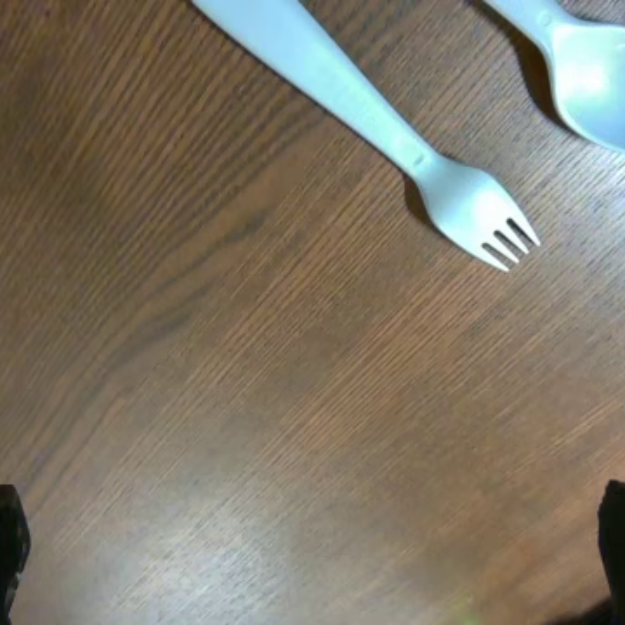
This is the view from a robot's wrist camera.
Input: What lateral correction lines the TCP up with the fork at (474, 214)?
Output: Maybe 6.3 centimeters to the right.
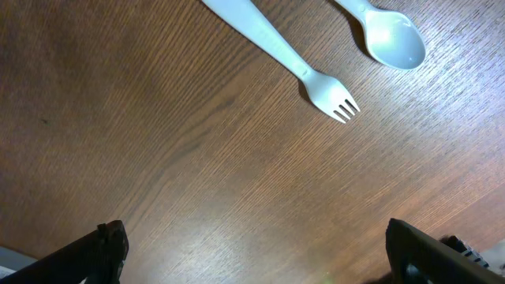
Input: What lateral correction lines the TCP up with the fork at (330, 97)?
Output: Maybe 6.3 centimeters to the right.
